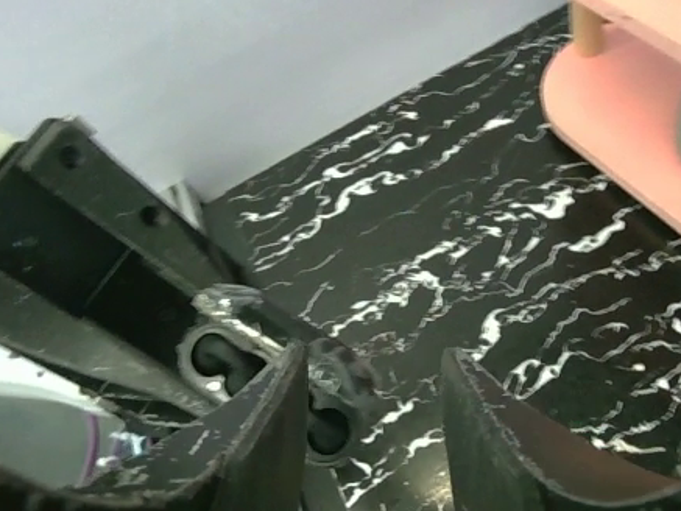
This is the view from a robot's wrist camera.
From this vantage point, how far off is the point at (176, 153), in mm? Roughly 725 millimeters.
What's the difference between how far the point at (550, 268) is and how far the point at (194, 231) is from the camera, in mm? About 305 millimeters further away.
How far does the camera sit from the point at (299, 28), in mm? Roughly 663 millimeters from the viewpoint.
